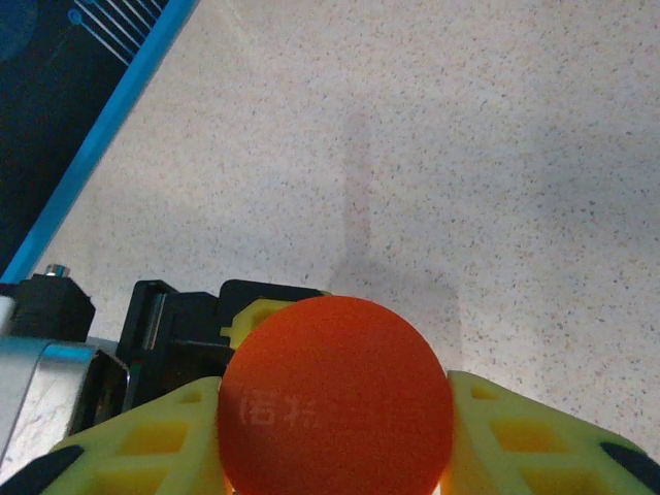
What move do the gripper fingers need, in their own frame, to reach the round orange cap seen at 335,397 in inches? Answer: left: 0.0, up: 0.7, back: 0.6
